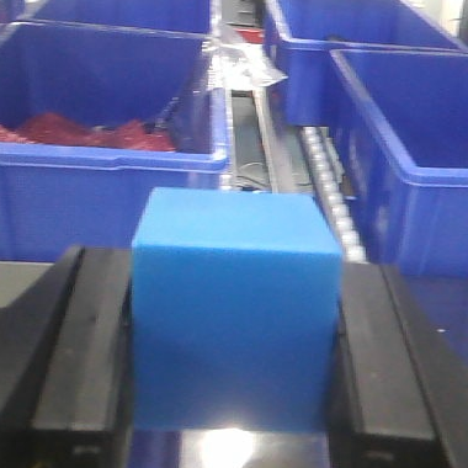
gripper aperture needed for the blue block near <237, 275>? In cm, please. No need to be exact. 3 cm
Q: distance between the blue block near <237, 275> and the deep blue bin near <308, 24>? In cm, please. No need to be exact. 147 cm
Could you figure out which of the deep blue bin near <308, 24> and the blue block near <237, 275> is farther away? the deep blue bin
